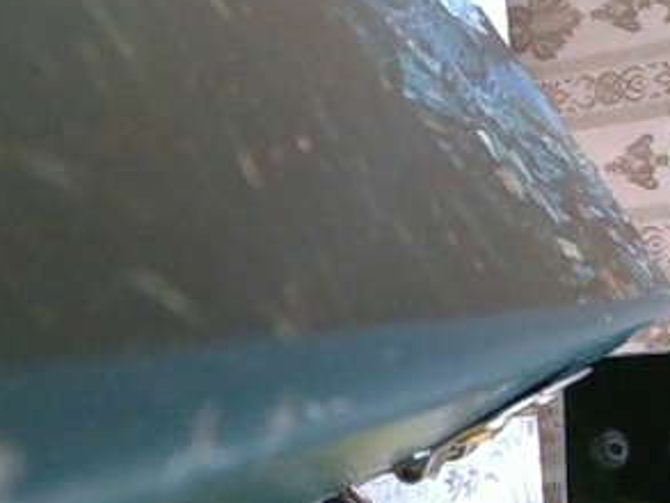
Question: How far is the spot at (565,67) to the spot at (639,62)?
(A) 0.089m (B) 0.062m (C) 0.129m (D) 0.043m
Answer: B

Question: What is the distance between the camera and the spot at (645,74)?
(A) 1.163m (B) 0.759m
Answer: B

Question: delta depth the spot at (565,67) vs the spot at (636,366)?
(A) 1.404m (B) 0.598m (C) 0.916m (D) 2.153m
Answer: B

